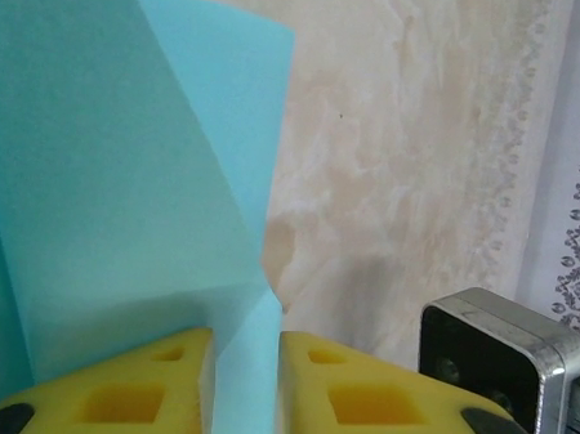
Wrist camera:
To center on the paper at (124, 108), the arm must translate left.
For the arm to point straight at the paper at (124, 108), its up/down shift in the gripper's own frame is 5 cm up.
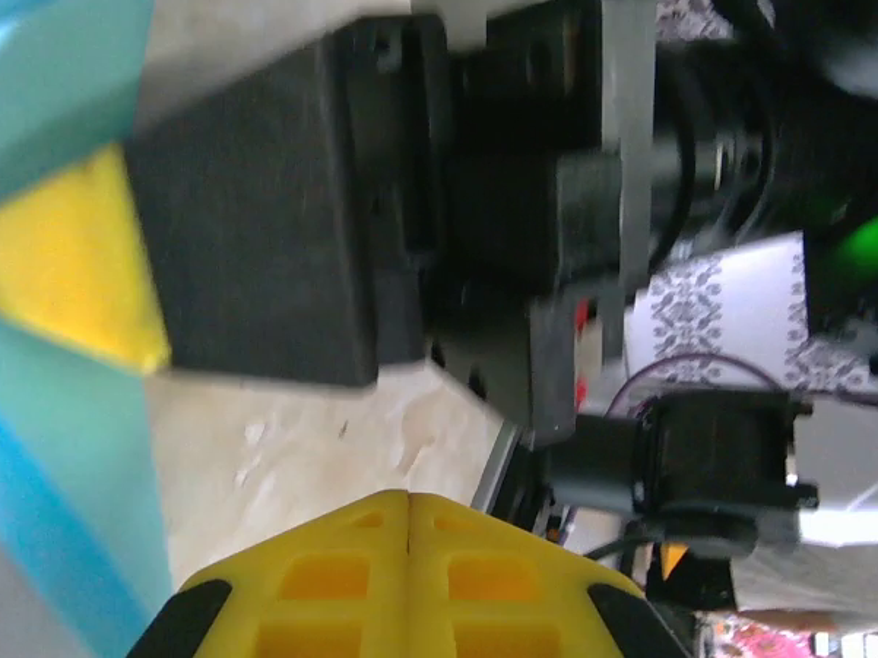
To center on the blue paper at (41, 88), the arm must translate left.
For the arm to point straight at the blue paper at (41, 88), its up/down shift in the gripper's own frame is 6 cm up.
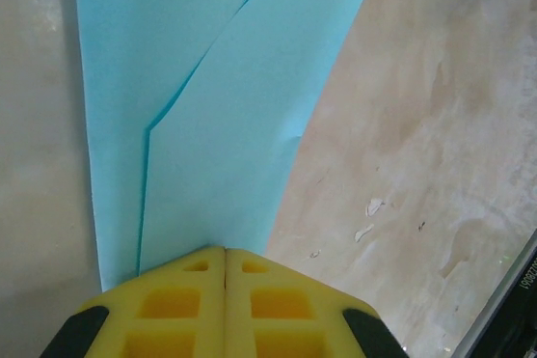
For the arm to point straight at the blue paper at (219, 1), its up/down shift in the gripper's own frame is 6 cm up.
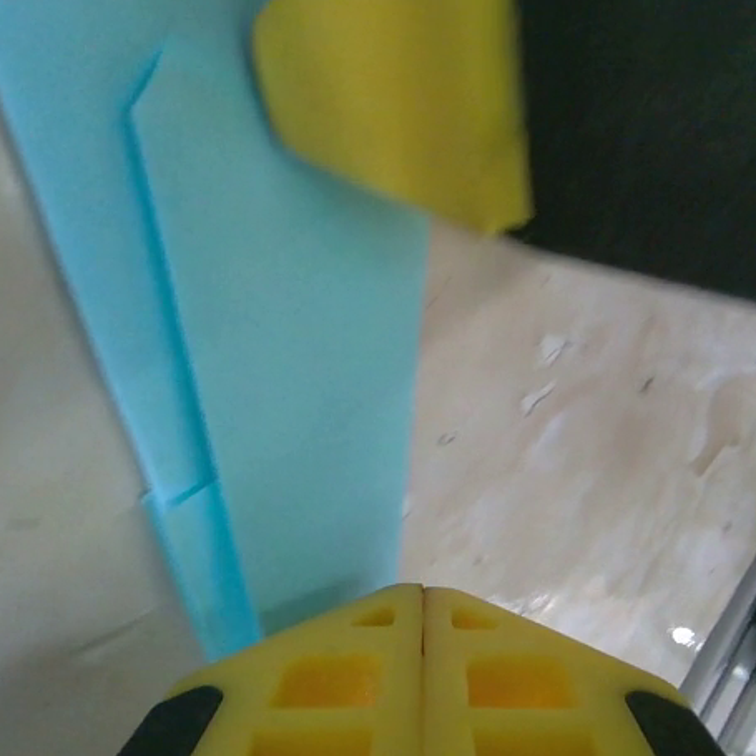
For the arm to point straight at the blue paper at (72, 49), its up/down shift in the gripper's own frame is 7 cm up.
